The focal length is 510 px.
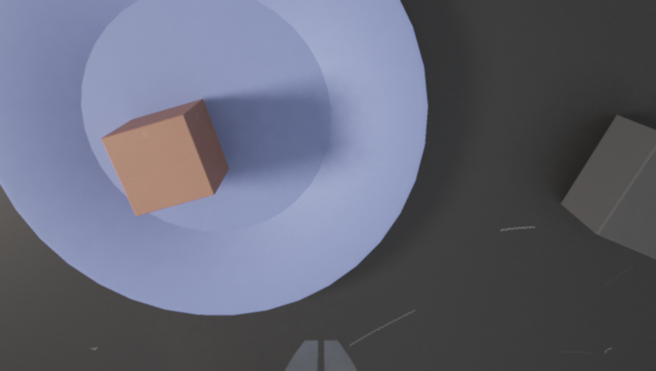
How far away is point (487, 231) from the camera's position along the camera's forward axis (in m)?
0.303

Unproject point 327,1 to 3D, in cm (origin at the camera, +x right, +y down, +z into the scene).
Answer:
(0.0, -9.0, 24.8)

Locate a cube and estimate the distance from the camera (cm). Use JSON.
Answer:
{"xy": [167, 157], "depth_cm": 23.9}

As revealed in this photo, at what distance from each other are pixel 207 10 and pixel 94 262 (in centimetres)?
15.5

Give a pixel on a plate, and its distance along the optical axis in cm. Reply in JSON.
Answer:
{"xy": [276, 118], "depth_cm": 27.4}

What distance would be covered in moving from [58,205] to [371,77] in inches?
7.29

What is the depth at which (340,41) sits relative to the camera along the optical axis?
0.839 feet

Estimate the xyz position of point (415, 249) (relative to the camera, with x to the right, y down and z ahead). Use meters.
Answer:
(0.053, 0.038, 0.306)

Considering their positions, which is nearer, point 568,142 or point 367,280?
point 568,142

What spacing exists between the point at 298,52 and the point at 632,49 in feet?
0.574

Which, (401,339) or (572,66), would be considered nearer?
(572,66)

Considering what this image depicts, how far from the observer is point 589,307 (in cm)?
32.1

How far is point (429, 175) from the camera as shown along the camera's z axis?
290 mm

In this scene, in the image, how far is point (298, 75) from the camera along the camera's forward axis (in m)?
0.267

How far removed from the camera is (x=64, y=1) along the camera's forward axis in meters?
0.247

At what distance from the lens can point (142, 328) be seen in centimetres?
32.4

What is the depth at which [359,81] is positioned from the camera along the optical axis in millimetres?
262

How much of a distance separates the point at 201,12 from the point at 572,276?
0.263m

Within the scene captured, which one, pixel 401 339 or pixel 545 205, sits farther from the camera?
pixel 401 339
